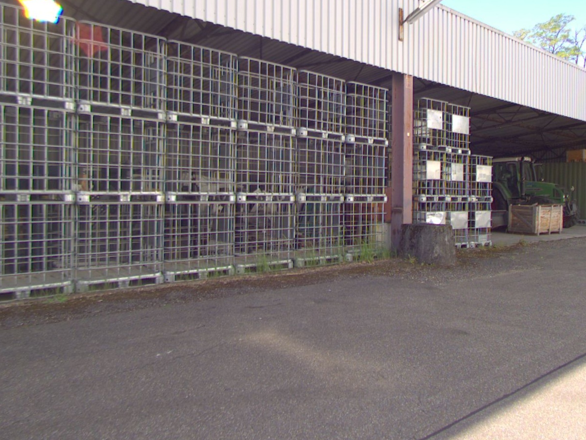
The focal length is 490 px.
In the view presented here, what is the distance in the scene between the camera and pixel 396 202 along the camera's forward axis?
35.7ft

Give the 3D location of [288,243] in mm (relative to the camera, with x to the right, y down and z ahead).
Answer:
(-98, 479, 10423)

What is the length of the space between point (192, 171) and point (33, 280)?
10.6 ft

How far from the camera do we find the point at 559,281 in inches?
310

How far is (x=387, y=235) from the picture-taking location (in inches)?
431

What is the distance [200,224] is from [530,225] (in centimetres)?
1240

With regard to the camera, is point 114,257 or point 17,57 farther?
point 114,257

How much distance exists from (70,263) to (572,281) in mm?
8095

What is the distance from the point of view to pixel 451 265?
370 inches

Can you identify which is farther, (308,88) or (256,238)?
(256,238)

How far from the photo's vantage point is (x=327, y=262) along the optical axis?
9.14 metres

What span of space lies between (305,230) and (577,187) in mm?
14426

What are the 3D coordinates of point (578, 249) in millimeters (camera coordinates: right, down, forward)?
(7321, 725, 12373)

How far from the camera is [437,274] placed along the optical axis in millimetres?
8398

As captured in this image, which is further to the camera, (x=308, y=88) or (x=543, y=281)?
(x=308, y=88)

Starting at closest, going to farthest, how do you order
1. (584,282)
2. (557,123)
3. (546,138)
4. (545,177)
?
(584,282) < (545,177) < (557,123) < (546,138)

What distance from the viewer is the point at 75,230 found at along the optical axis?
737 cm

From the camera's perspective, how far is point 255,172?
928 cm

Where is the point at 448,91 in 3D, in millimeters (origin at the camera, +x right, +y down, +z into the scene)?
(6099, -4826, 18813)

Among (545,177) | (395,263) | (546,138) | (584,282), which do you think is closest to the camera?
(584,282)

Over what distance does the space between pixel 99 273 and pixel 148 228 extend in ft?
3.16

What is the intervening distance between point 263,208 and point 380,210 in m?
2.52

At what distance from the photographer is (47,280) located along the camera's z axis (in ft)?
21.6
